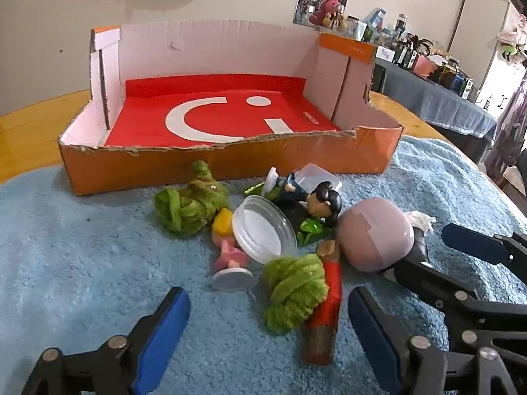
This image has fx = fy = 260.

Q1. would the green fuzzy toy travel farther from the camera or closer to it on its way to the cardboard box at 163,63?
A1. farther

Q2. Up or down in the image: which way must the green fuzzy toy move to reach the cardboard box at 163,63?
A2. up

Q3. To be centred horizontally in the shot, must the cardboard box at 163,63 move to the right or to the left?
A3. right

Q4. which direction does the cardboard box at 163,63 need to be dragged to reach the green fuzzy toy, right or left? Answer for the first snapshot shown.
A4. right

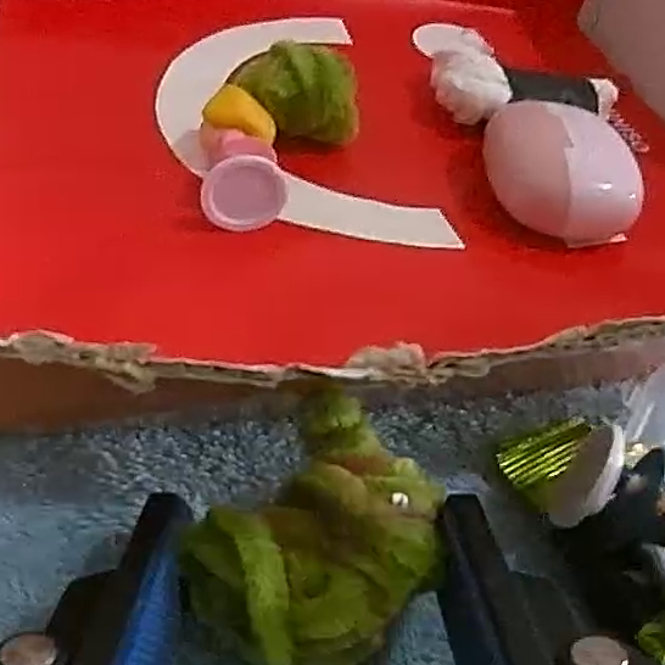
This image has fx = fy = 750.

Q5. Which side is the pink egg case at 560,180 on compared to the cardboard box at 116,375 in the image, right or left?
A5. right

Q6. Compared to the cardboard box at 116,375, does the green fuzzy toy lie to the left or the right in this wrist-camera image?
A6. right

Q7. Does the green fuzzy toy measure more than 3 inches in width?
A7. no

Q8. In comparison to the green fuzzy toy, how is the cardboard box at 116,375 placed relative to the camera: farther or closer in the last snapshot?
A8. closer

